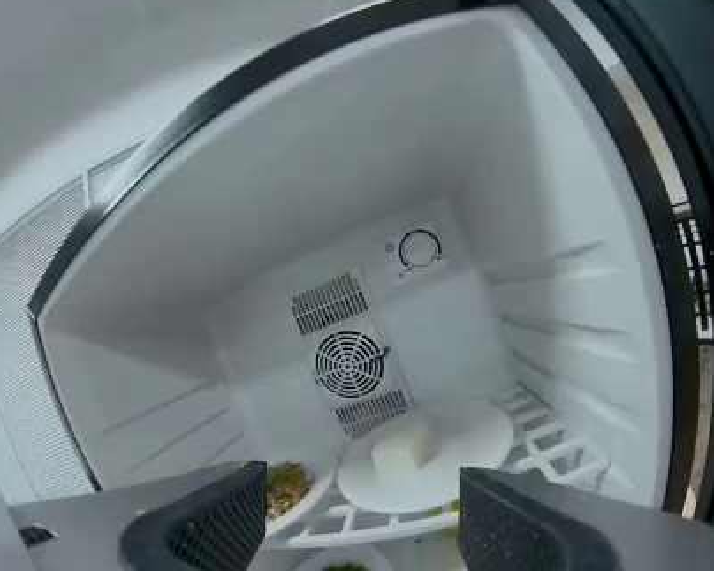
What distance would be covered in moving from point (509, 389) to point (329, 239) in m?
0.254

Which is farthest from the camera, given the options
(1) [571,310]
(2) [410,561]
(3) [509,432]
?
(2) [410,561]

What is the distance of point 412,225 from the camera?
287 millimetres

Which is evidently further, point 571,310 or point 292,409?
point 292,409

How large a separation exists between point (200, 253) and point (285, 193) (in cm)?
8.5

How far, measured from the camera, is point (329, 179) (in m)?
0.178

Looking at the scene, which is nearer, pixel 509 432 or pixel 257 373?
pixel 509 432

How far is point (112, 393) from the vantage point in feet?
0.596

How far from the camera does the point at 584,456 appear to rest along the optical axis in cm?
11.5

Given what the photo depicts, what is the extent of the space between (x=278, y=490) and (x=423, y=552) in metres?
0.210

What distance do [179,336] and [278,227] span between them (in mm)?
192

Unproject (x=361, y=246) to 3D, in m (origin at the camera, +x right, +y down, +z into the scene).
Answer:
(0.005, -0.043, 0.298)

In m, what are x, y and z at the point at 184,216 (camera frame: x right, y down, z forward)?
(-0.101, -0.044, 0.145)

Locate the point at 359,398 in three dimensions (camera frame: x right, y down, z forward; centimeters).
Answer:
(0.3, 13.3, 29.5)

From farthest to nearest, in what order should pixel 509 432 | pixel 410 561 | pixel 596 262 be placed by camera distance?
pixel 410 561 > pixel 509 432 > pixel 596 262

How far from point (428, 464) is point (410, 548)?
19.6 centimetres

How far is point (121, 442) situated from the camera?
164 millimetres

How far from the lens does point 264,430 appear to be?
322mm

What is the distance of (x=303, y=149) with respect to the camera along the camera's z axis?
13.9 cm

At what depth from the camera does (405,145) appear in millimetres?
168

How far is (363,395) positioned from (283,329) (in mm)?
125

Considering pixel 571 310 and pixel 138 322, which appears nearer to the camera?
pixel 571 310

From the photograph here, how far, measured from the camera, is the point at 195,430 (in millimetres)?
245
